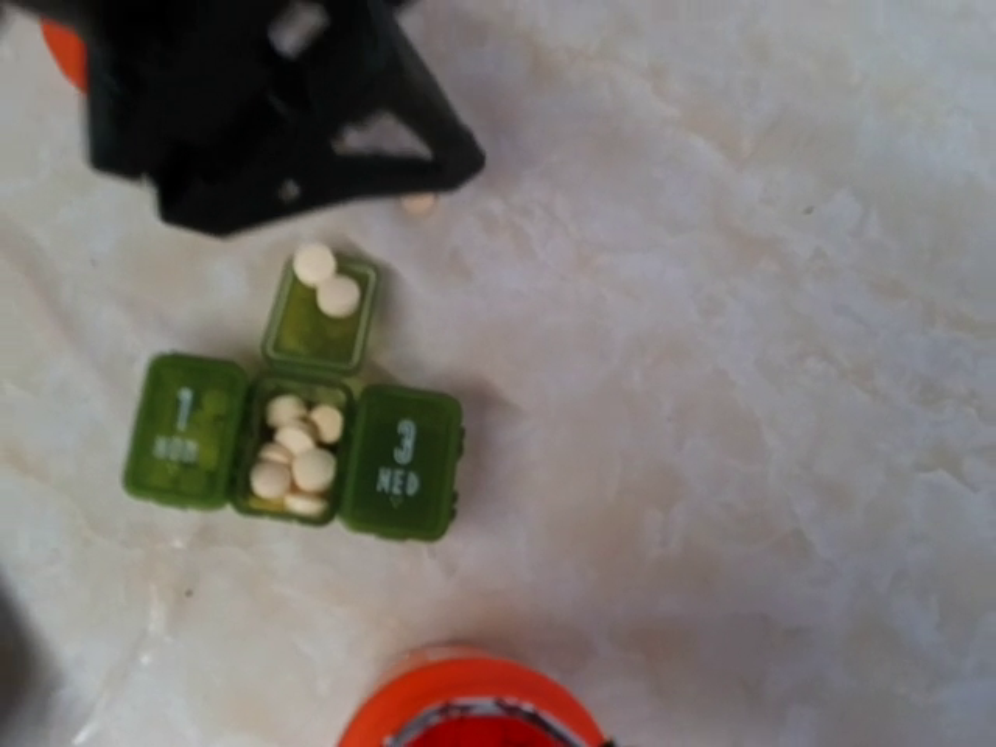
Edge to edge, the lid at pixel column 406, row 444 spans 2.9 cm.
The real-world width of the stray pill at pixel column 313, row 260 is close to 1.3 cm.
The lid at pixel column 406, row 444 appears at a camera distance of 20.9 cm.
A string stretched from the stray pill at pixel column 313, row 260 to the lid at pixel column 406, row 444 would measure 6.5 cm.
